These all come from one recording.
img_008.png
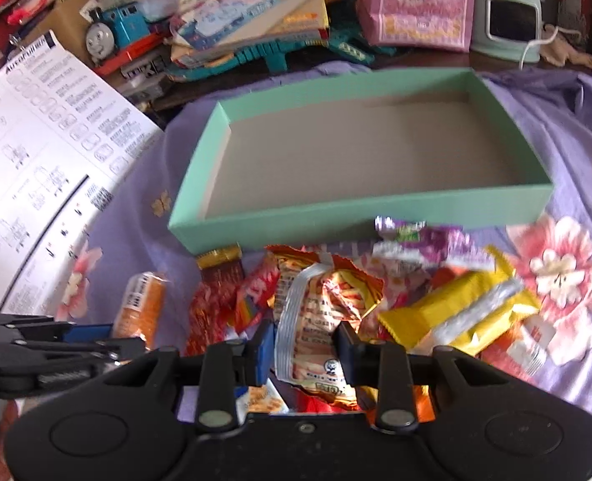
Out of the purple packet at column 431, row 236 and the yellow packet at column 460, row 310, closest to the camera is the yellow packet.
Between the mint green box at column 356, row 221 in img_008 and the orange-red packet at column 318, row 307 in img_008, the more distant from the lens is the mint green box.
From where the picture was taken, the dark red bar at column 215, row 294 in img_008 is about 11.9 inches away.
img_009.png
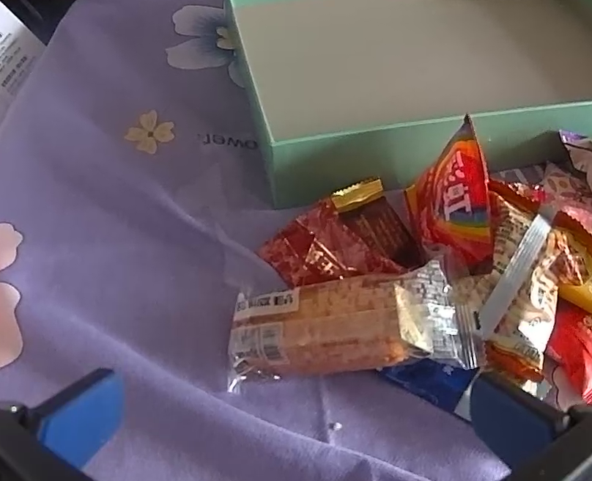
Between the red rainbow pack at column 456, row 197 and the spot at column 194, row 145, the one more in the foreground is the red rainbow pack at column 456, row 197.
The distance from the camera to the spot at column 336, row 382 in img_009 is 11.0 inches.
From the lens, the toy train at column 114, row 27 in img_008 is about 19.8 inches away.
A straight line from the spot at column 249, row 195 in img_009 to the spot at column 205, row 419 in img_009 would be 5.9 inches long.
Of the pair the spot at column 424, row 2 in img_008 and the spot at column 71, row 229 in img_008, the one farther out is the spot at column 71, row 229 in img_008.
